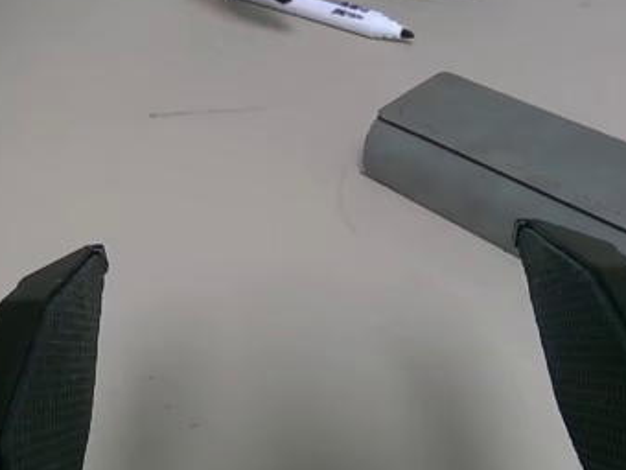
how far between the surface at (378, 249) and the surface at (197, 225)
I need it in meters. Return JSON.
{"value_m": 0.067}

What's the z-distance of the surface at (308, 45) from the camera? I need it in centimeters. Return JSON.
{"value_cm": 37.2}

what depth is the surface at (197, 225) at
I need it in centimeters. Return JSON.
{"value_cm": 26.7}

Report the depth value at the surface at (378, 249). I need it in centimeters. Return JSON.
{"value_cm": 26.5}

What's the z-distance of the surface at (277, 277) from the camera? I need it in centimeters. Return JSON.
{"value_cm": 25.1}

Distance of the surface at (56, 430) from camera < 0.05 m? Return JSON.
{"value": false}

